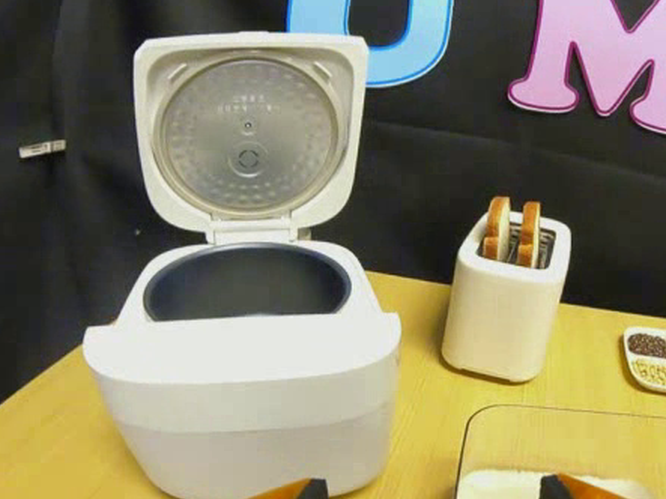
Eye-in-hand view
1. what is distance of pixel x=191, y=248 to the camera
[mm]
527 millimetres.
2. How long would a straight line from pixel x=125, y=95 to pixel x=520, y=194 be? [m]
0.780 metres.
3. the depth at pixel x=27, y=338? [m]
0.873 metres.
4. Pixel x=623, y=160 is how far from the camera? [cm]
64.9 centimetres.
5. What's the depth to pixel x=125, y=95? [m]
0.863 metres.
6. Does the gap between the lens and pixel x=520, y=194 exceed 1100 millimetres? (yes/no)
No.
